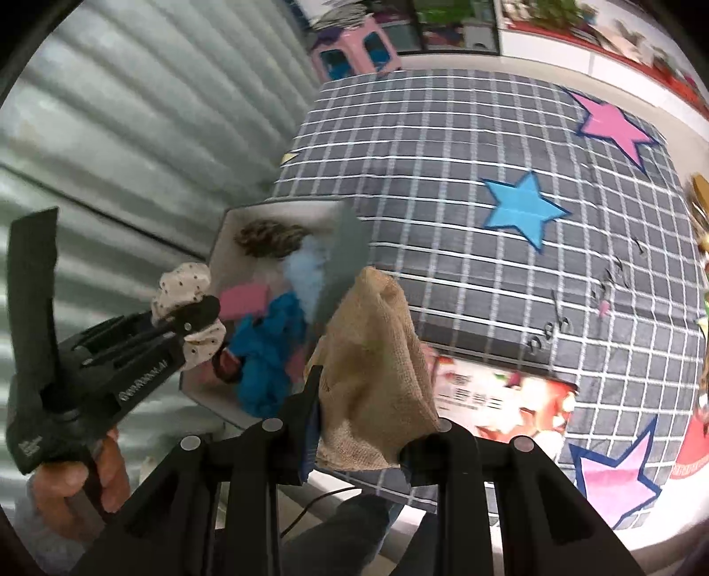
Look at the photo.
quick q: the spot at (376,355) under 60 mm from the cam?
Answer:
no
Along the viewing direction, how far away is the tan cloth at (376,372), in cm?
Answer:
9.2 cm
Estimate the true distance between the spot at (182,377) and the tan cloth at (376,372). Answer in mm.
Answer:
352 mm
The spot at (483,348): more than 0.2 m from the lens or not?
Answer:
yes
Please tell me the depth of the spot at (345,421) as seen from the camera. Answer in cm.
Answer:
9.3 cm
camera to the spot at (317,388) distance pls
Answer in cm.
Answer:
10.3 cm
